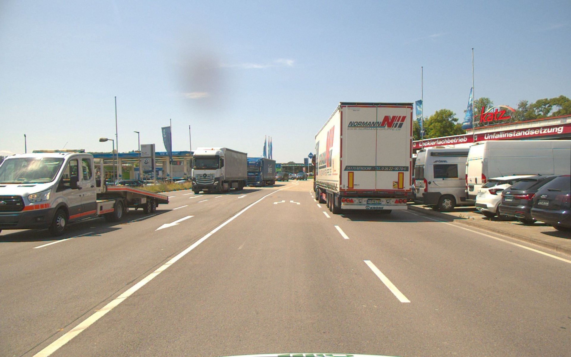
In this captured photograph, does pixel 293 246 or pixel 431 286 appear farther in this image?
pixel 293 246

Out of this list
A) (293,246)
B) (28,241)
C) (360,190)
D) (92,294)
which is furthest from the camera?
(360,190)

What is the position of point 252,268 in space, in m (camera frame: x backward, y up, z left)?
(-8.10, -1.49, 0.63)

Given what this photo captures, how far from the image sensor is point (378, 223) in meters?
15.5

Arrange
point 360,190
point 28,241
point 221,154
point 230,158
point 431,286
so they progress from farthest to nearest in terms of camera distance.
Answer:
point 230,158, point 221,154, point 360,190, point 28,241, point 431,286

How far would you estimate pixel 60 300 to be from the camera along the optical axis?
6.12 m

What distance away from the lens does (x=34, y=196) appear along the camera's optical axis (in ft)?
39.9

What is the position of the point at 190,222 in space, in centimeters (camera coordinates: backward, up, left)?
(-1574, -147, 327)

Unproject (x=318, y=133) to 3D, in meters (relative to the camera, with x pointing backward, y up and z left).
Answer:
(-27.27, 2.28, -1.64)

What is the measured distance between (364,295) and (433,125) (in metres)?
75.2

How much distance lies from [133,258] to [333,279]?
402 centimetres

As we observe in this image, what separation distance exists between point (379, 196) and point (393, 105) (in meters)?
4.16

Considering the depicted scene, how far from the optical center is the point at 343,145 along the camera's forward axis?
16309 millimetres

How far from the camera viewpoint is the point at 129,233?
1314 centimetres

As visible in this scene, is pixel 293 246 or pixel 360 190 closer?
pixel 293 246

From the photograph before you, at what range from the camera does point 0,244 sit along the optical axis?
11350 millimetres

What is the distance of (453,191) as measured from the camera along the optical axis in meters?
20.9

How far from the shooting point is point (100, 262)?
8514mm

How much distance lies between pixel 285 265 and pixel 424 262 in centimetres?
253

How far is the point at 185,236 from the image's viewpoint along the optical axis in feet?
39.1

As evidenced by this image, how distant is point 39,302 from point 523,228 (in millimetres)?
11532

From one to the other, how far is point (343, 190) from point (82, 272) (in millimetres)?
9969

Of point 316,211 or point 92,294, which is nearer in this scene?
point 92,294
